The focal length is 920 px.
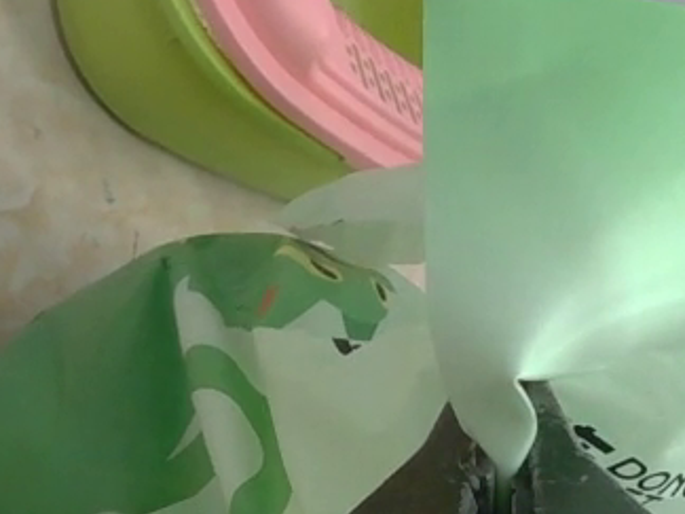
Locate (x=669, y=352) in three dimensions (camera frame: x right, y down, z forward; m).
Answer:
(0.050, 0.015, 0.134)

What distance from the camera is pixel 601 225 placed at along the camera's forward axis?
0.111 metres

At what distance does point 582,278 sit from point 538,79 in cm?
2.6

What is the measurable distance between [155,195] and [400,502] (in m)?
0.343

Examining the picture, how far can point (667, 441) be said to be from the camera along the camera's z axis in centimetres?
13.5

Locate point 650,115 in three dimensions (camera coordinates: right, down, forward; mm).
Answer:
(40, -19, 116)

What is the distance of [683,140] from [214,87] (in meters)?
0.262

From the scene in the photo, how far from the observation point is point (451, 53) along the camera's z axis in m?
0.112

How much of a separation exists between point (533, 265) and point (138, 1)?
0.923 feet

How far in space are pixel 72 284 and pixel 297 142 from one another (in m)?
0.102

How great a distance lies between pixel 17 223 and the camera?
14.07 inches

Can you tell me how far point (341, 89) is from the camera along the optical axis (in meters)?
0.380

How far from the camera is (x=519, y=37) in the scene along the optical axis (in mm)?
114

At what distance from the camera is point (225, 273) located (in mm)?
246

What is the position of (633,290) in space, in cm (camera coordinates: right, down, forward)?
(3.8, 0.4, 11.6)

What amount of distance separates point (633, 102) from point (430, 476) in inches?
2.17

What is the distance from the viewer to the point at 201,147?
16.16 inches

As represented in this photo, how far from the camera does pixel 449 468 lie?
0.326 feet
